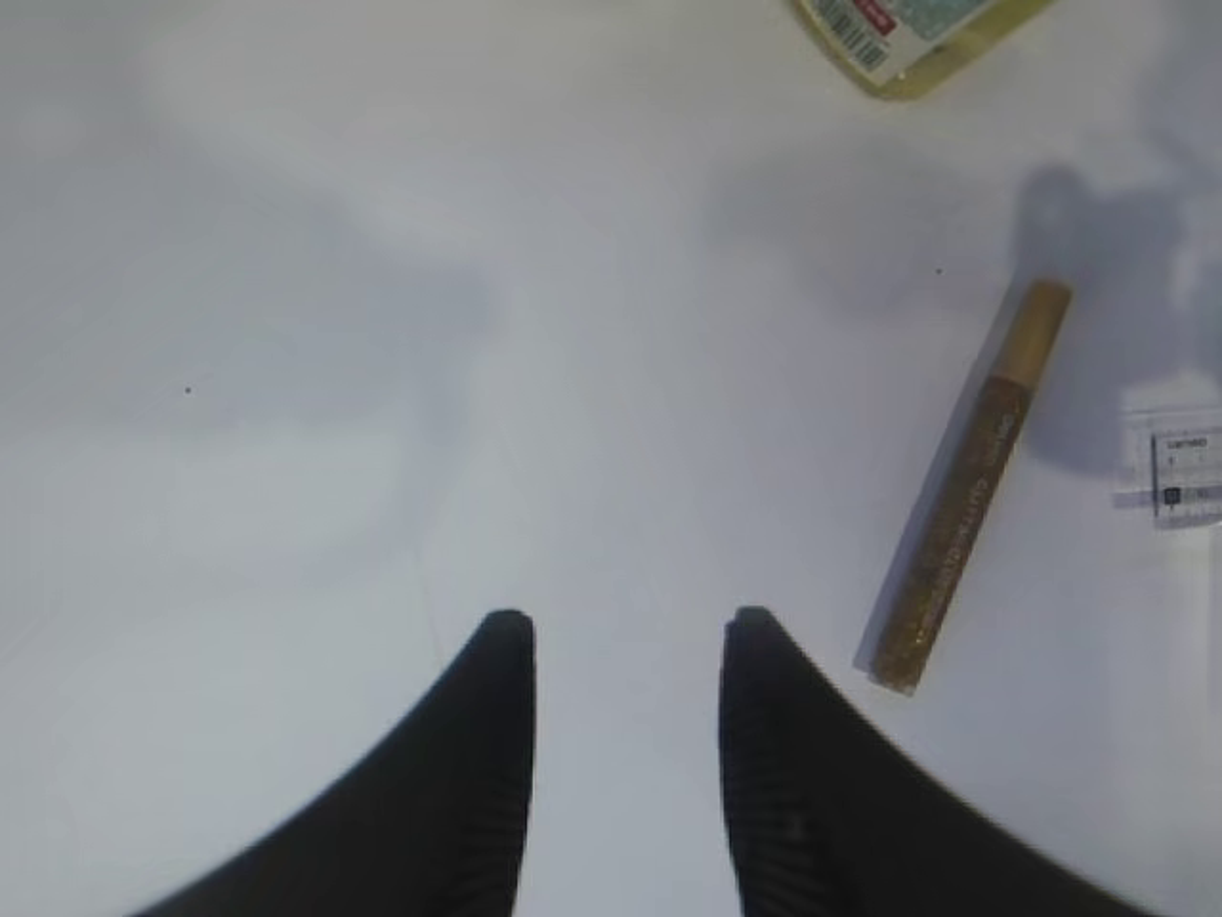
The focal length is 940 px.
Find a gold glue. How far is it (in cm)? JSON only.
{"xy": [965, 488], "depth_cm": 28.0}
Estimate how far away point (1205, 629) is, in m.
0.300
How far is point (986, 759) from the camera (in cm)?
29.5
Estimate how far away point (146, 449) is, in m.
0.267
